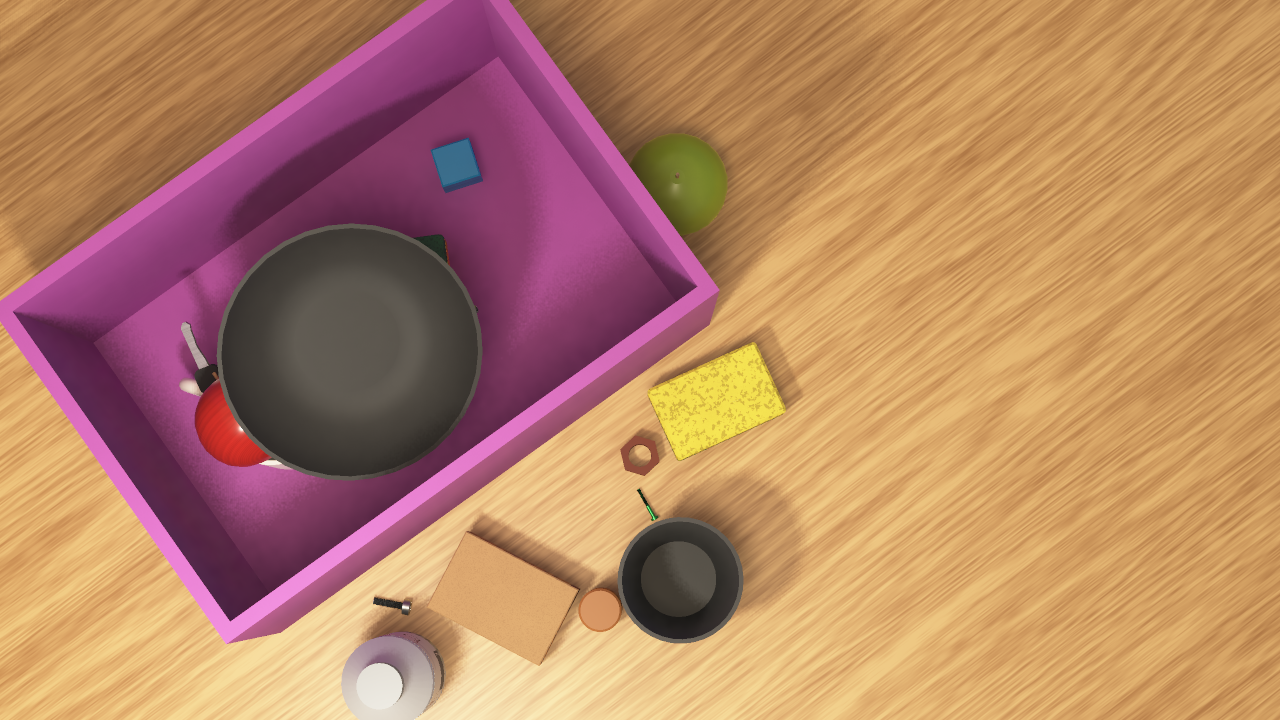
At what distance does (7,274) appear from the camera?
1.691 metres

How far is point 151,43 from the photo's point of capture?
1.705 metres

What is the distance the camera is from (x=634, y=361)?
1.540m

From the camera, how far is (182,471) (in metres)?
1.670

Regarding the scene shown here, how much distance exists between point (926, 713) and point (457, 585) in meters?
0.348

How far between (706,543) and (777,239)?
23.0cm

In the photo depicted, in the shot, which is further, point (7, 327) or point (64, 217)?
point (64, 217)

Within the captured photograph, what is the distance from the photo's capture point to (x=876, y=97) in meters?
1.702

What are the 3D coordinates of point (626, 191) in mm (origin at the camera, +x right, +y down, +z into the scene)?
(-9, -108, 1486)

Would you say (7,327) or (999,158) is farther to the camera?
(999,158)

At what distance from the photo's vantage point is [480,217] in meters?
1.691

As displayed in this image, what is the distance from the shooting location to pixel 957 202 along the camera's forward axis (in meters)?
1.695

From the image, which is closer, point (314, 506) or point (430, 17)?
point (430, 17)

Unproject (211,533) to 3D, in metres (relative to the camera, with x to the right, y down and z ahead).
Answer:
(-0.296, 0.120, 1.608)

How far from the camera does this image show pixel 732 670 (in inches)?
65.62

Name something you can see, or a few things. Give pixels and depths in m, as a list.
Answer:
- bowl [349,352]: 1.557 m
- sponge [716,401]: 1.655 m

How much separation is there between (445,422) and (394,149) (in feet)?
0.810

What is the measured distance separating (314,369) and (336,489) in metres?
0.148
